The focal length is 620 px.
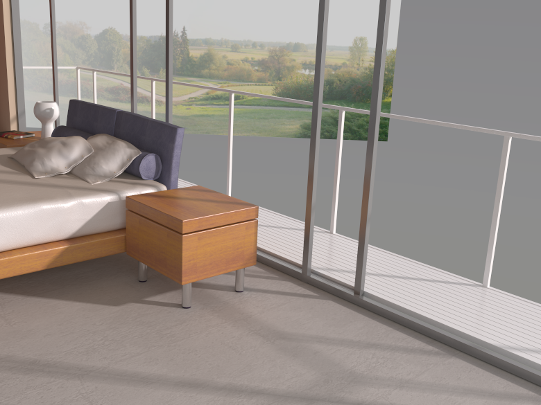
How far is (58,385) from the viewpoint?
2789 mm

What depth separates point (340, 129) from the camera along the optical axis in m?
4.69

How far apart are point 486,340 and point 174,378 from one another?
64.4 inches

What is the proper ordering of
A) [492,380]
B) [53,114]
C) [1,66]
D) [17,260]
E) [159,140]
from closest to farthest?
[492,380]
[17,260]
[159,140]
[53,114]
[1,66]

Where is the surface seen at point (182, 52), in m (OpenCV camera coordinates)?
(-3.37, -5.75, 23.64)

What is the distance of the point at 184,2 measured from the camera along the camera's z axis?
23153 mm

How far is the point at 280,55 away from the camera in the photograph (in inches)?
938

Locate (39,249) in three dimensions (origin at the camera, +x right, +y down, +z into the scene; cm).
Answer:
(-135, 28, 360)

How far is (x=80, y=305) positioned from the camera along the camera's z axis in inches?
142

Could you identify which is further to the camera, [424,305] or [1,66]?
[1,66]

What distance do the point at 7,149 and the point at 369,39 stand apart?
20565 millimetres

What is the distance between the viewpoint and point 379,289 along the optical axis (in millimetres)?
3845

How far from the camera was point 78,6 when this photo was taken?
2302 centimetres

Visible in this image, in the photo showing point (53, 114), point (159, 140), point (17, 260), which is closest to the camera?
point (17, 260)

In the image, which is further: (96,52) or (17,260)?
(96,52)

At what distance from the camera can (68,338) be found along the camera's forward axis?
3.21 meters

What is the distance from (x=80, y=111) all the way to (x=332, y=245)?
2433 millimetres

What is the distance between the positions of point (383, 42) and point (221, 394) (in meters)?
2.05

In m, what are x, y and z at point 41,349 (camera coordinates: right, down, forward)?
(-1.15, 0.74, 3.10)

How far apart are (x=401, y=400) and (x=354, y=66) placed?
22.3 metres

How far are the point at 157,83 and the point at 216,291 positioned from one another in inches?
829

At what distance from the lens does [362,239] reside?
3.71m

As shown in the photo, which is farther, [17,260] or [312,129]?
[312,129]
